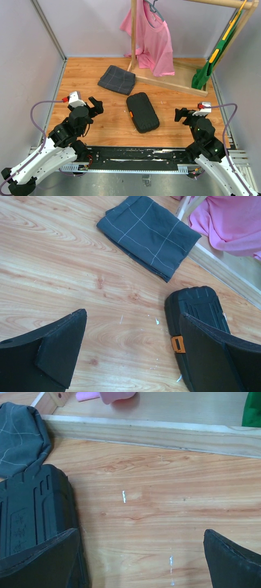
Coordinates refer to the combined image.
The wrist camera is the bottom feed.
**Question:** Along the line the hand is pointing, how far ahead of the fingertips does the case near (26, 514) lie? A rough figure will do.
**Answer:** 117 mm

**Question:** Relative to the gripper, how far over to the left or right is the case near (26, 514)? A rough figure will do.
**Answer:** 182 mm left

